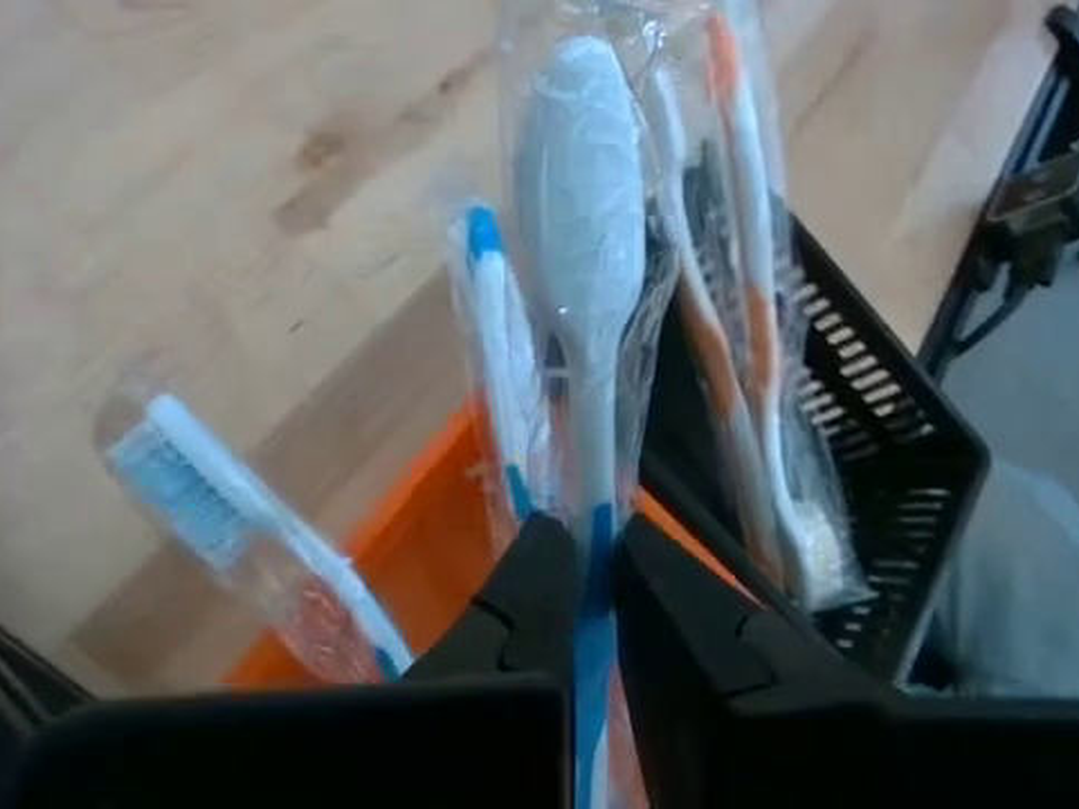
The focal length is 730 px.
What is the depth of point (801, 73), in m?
0.359
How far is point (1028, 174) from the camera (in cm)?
38.3
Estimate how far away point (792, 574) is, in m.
0.232
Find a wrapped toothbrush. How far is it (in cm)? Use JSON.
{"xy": [578, 183], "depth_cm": 9.4}
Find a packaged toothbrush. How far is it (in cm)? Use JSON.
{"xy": [221, 506], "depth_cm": 13.1}
